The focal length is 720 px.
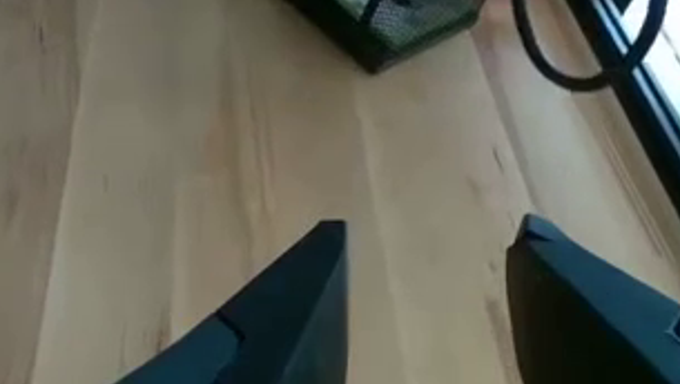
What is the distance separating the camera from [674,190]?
405mm

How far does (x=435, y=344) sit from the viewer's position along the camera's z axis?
0.989 feet

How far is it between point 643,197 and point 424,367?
184mm

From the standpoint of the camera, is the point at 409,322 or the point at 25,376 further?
the point at 409,322

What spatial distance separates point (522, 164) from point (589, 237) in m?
0.052

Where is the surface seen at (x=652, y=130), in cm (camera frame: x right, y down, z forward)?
(18.8, -3.7, 42.6)

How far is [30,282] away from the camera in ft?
0.875

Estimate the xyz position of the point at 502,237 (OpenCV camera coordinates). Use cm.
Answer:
(7.9, 2.2, 34.9)

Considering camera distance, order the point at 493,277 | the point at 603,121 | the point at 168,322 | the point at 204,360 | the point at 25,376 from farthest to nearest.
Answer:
the point at 603,121 → the point at 493,277 → the point at 168,322 → the point at 25,376 → the point at 204,360

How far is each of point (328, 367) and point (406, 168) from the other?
11.07 inches

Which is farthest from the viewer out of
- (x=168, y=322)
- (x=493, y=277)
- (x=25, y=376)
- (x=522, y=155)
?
(x=522, y=155)

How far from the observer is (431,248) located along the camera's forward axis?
1.088ft

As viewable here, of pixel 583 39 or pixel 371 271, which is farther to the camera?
pixel 583 39

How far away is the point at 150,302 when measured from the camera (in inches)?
10.87

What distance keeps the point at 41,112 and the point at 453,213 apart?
0.191 m

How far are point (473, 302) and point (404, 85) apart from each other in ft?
0.440

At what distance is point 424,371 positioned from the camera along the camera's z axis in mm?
292

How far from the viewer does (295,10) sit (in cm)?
41.1

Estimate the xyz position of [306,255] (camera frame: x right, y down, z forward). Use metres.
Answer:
(-0.004, 0.008, 0.091)

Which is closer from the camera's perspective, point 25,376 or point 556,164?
point 25,376

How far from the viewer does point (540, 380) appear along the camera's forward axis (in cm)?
9.3

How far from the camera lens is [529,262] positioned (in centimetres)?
9.5

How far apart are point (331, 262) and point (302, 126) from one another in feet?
0.884
